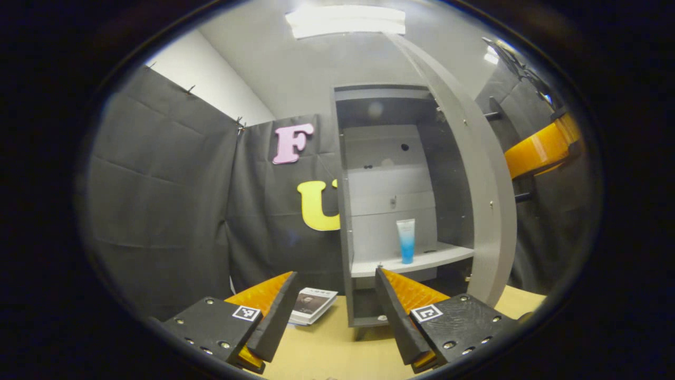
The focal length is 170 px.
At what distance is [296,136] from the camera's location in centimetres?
112.0

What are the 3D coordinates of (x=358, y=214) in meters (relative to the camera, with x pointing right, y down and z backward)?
(0.094, 0.105, -0.703)

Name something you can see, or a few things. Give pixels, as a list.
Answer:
- table [327,349]

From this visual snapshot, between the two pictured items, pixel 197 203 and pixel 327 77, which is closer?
pixel 197 203

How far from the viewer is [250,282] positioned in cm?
82.1

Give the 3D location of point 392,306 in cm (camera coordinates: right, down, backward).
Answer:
(3.5, 8.3, -7.9)

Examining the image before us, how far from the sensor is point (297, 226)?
2.921ft

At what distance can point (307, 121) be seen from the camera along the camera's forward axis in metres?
1.150

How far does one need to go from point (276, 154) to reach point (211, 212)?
609mm

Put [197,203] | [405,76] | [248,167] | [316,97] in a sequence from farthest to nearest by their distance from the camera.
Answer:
[316,97]
[405,76]
[248,167]
[197,203]

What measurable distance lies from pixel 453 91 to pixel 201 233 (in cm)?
131.5

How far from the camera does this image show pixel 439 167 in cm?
57.9

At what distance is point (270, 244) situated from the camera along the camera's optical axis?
876mm

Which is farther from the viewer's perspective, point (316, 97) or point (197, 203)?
point (316, 97)

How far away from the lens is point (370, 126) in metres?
0.787

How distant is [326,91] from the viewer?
2121mm

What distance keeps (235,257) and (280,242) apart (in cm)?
34.1

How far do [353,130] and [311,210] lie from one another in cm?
52.7
